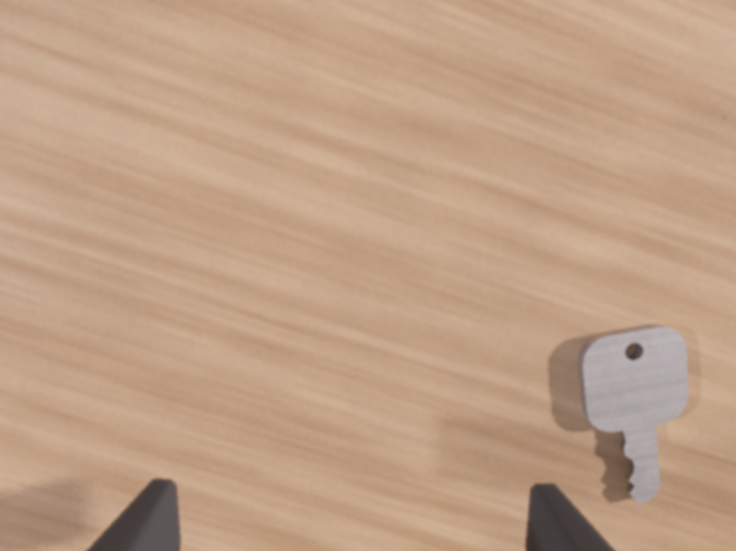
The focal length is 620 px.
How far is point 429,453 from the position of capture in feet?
0.458

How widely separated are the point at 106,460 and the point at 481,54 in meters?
0.117

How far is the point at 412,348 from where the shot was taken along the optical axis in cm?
13.5

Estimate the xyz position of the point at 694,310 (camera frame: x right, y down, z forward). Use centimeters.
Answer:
(7.0, 0.8, 13.8)

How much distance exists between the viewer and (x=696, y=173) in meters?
0.132

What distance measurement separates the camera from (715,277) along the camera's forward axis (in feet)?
0.448

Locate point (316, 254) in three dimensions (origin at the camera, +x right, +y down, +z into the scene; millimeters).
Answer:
(-11, -4, 129)

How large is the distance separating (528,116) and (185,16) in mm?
69

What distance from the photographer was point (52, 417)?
13.2 centimetres

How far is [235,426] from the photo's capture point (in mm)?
135

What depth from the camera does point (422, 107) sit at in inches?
4.93

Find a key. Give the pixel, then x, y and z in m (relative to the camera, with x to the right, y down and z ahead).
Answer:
(635, 393), at (0.058, 0.026, 0.137)

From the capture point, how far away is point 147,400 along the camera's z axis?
13.3cm

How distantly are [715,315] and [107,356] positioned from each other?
0.131 metres
